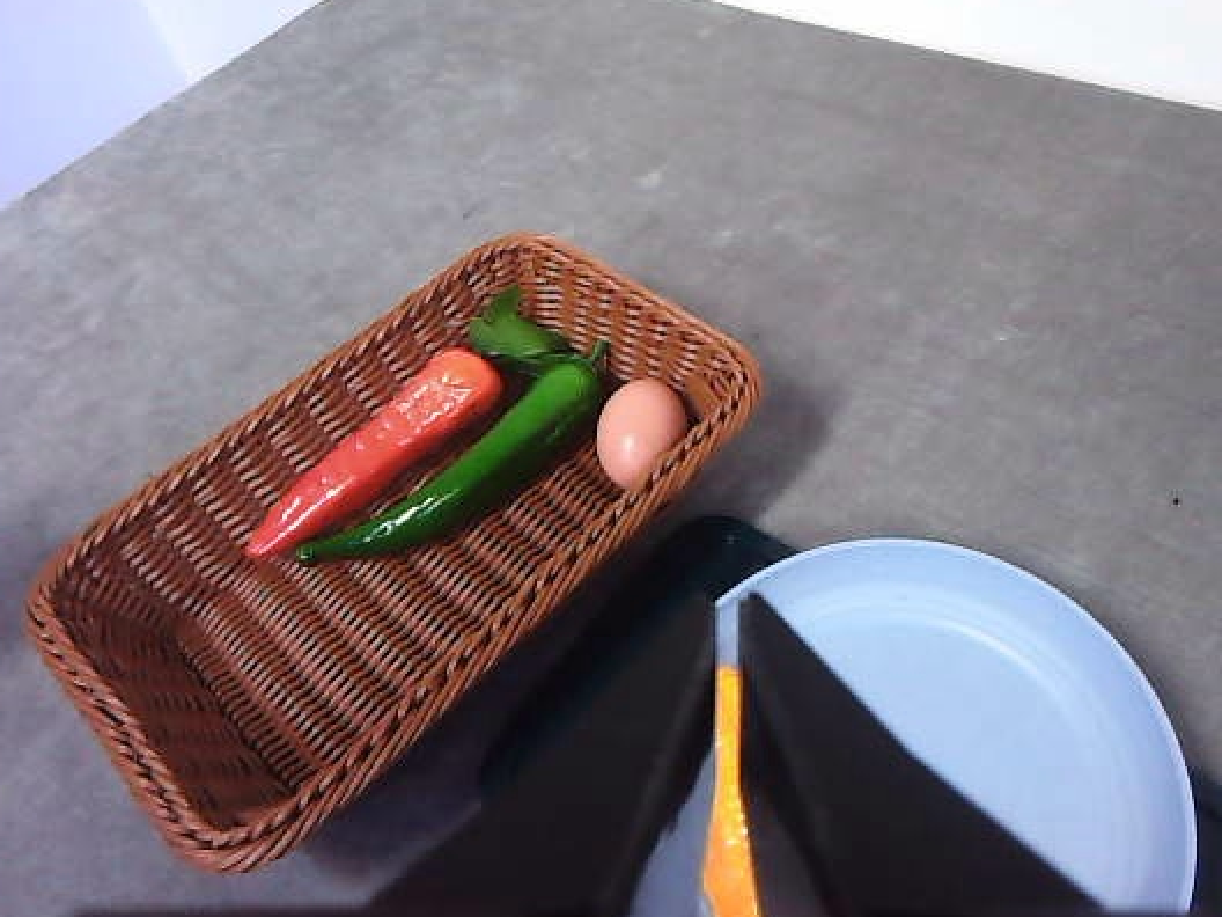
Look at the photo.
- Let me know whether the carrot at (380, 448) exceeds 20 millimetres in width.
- Yes.
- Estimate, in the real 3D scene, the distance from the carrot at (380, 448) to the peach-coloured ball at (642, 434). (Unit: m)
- Straight line: 0.129 metres.
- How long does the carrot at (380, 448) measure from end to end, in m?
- It comes to about 0.135 metres.
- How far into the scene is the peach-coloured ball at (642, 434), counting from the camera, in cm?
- Depth: 46.6 centimetres.
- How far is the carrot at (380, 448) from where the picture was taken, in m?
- I'd say 0.493 metres.
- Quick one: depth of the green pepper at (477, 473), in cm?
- 47.7 centimetres or so.
